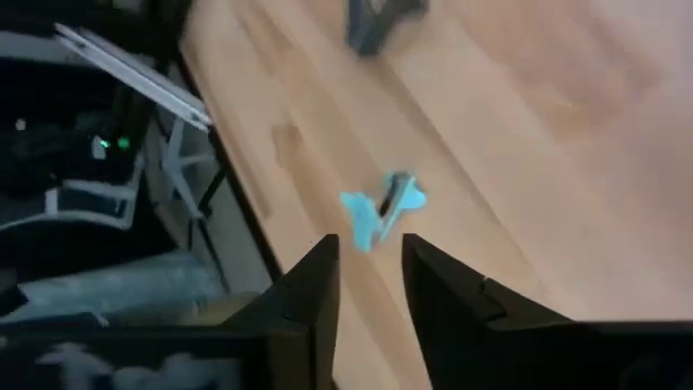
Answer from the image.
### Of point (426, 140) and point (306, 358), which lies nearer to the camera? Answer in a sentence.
That would be point (306, 358).

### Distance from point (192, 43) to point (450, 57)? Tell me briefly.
Around 11.9 inches, point to point.

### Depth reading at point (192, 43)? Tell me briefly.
About 14.8 inches.

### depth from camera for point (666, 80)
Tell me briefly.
Somewhere near 5.3 inches.

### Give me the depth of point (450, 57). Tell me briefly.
Approximately 7.5 inches.

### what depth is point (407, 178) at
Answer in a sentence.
Its depth is about 8.4 inches.

